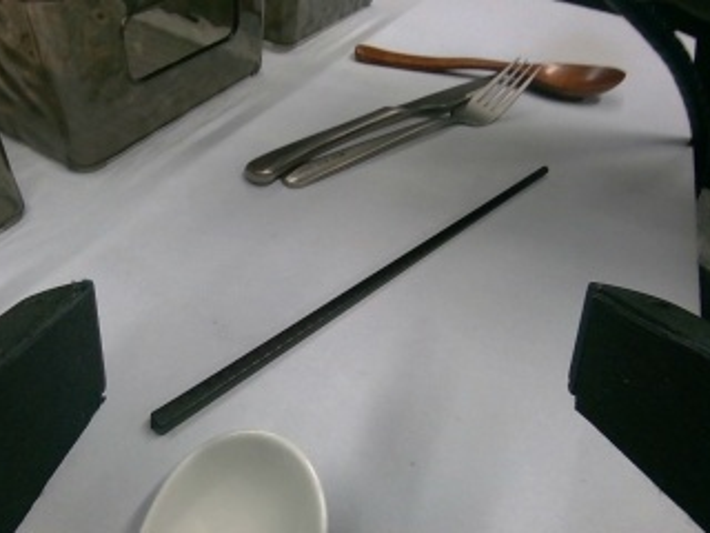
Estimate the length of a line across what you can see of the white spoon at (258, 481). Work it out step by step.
Real size ≈ 4.1 cm
Edge pixels: (165, 481), (318, 481)
Size in pixels = 318 - 165 = 153 px
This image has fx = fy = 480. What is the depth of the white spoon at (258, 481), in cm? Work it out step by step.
Distance from the camera = focal length * real size / size in pixels = 480 * 4.1 / 153 = 12.9 cm
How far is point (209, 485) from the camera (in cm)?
13.4
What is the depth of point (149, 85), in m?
0.23
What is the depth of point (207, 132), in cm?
25.5
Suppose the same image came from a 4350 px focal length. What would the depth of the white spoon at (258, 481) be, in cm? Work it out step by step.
Distance from the camera = focal length * real size / size in pixels = 4350 * 4.1 / 153 = 116.6 cm
